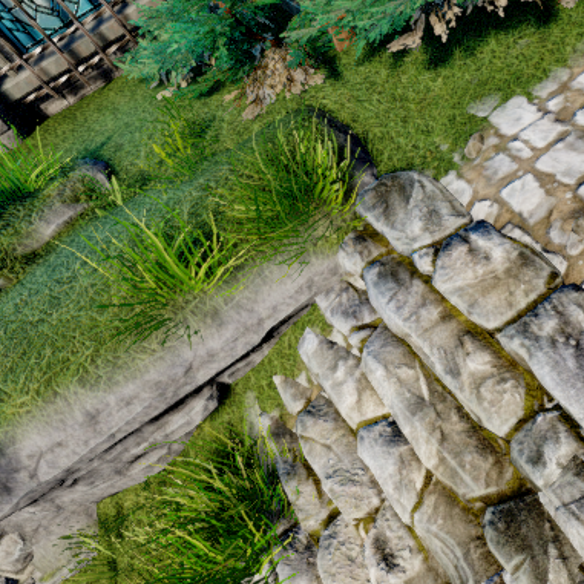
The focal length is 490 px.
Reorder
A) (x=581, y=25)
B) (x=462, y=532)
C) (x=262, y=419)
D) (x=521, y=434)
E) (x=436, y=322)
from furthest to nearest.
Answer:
(x=262, y=419) > (x=581, y=25) > (x=436, y=322) > (x=462, y=532) > (x=521, y=434)

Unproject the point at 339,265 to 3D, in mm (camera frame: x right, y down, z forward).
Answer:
(364, -202, 3537)

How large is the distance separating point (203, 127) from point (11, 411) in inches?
109

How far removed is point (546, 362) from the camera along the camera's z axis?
6.96 ft

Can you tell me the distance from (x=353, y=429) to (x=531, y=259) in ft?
5.35

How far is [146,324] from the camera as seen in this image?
3.37m

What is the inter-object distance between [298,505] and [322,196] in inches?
82.3

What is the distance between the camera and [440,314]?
278 cm

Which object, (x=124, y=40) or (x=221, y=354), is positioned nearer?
(x=221, y=354)

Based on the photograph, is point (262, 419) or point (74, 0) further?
point (74, 0)

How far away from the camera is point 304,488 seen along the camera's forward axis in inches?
136

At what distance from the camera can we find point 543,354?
84.5 inches

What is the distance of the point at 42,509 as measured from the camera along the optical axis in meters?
4.79

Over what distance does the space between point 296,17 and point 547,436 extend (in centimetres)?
412

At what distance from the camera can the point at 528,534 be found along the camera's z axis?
2.16m

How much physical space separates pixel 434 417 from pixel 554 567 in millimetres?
843

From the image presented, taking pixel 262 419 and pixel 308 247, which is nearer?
pixel 308 247

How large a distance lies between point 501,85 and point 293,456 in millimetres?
3025

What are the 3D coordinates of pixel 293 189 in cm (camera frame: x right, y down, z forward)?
(3, -70, 324)

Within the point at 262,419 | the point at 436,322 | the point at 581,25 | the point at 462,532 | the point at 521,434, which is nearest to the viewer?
the point at 521,434

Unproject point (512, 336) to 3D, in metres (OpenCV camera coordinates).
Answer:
(1.07, 0.21, 2.27)

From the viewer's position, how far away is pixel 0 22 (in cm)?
623

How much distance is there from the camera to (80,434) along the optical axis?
3592 millimetres
